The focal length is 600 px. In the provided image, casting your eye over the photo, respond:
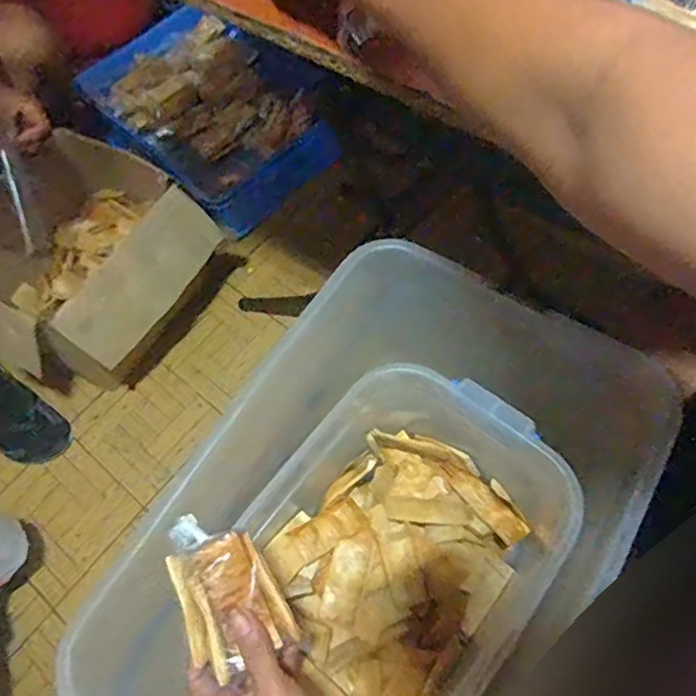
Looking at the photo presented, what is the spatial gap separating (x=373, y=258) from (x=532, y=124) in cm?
29.7

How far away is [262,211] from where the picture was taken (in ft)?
4.13

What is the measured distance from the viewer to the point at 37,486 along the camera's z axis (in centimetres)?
106.8

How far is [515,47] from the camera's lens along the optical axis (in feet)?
0.97

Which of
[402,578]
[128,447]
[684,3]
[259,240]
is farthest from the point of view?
[259,240]

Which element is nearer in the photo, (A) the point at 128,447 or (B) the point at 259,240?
(A) the point at 128,447

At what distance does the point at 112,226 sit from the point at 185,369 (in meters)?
0.31

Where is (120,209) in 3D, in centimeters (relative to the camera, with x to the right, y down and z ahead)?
(-44.0, -26.8, 116.7)

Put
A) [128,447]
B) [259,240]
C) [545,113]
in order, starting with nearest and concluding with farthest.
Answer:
[545,113] → [128,447] → [259,240]

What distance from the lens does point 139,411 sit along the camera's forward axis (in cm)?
112.0

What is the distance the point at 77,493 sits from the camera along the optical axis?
3.459 feet

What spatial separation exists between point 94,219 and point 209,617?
946mm

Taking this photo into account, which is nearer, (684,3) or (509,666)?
(684,3)

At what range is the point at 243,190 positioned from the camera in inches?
50.21

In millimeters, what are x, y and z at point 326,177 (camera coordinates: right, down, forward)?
(-45, -357, 1260)

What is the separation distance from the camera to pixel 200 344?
1169 mm

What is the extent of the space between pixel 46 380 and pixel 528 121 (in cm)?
106.8

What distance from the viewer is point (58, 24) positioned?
1373mm

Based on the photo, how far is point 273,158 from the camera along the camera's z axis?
129.4cm

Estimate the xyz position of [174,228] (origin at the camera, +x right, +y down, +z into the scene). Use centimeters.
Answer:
(-28.2, -19.5, 98.2)

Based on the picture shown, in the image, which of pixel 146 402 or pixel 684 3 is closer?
pixel 684 3

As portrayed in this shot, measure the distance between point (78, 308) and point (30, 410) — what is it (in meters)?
0.34

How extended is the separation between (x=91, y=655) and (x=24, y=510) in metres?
0.57
